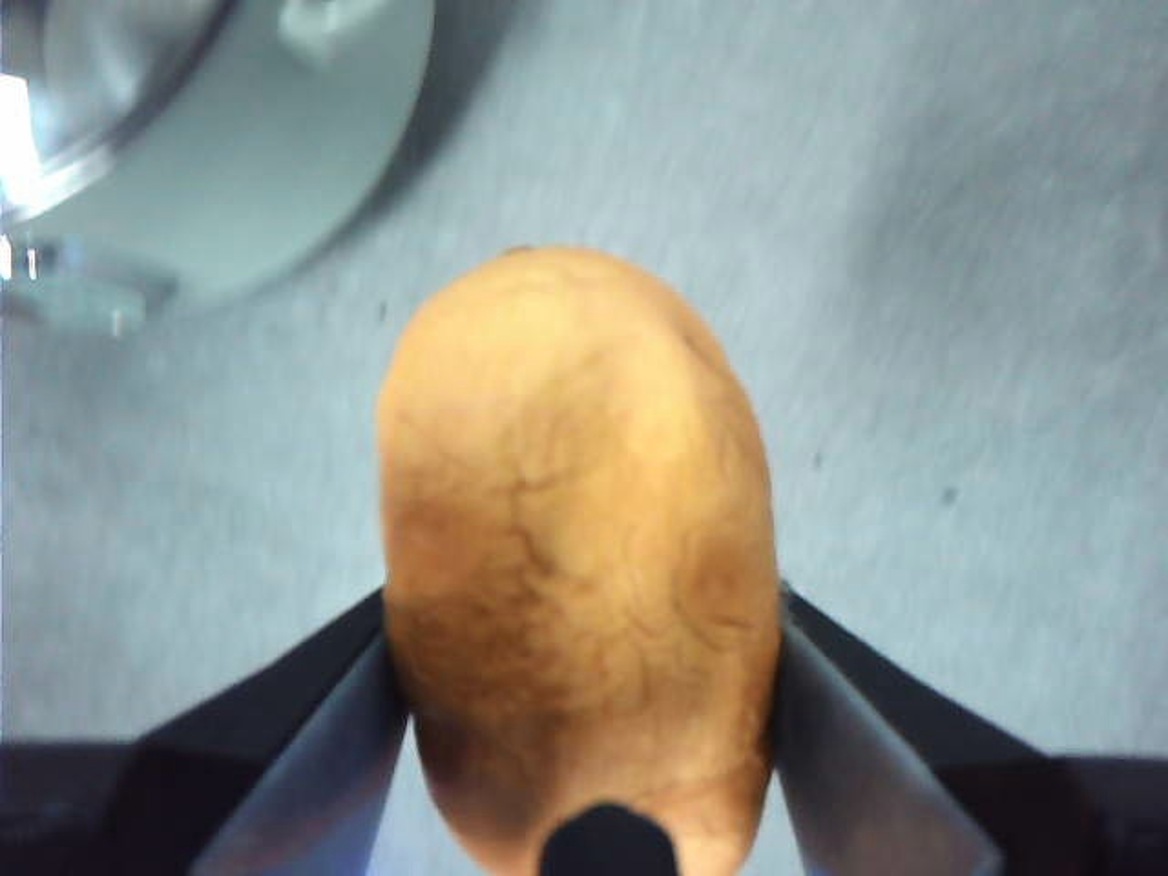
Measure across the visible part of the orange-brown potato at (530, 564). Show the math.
True size ≈ 4.8 cm
Opposite edges: (387, 570), (774, 556)
Size in pixels = sqrt((774 - 387)^2 + (570 - 556)^2) = 387 px
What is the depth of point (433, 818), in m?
0.36
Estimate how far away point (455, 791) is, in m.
0.10
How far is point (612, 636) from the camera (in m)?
0.09
